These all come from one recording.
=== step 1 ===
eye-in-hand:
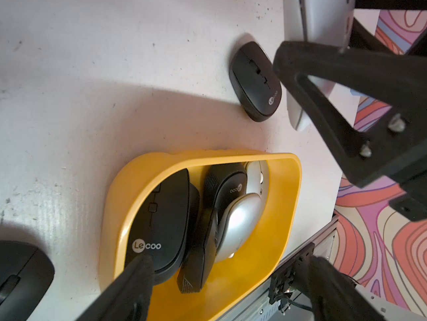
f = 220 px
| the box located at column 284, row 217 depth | 32.5 centimetres. |
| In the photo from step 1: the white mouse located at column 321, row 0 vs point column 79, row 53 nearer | The white mouse located at column 321, row 0. |
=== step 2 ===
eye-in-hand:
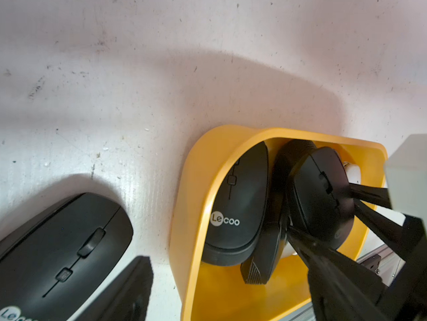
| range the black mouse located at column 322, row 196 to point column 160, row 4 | 18.8 centimetres. |
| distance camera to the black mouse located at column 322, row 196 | 19.2 centimetres. |
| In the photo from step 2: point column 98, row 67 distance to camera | 13.6 centimetres. |
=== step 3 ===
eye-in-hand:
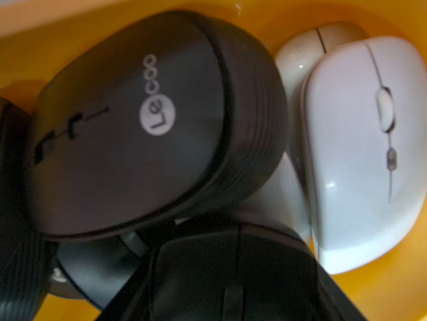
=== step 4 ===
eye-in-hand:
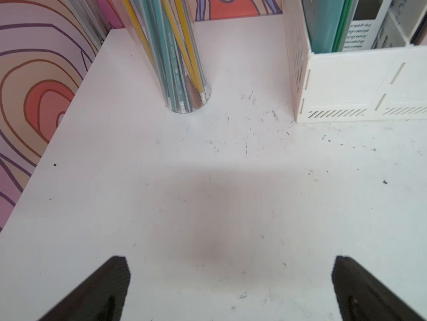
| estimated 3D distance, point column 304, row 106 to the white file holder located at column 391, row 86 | 8.0 centimetres. |
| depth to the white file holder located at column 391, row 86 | 19.8 centimetres. |
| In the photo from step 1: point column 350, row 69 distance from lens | 9.0 centimetres. |
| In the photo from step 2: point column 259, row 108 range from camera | 20.7 centimetres. |
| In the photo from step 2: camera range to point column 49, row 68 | 12.6 centimetres. |
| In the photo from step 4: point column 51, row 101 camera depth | 37.6 centimetres. |
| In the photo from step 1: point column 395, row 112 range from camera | 8.7 centimetres. |
